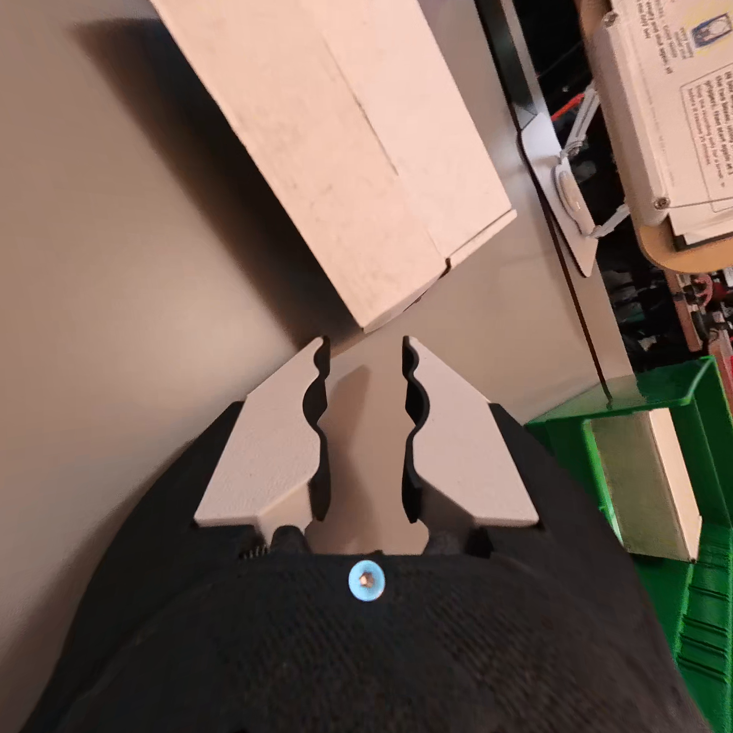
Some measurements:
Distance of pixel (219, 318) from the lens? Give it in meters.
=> 0.127 m.
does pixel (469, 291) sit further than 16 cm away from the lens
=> Yep.
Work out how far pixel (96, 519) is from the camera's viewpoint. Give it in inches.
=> 3.7 in.
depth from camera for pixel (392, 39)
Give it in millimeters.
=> 147 mm.
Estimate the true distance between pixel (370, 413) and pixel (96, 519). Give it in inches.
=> 4.4 in.
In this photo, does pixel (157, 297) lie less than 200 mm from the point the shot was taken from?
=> Yep.
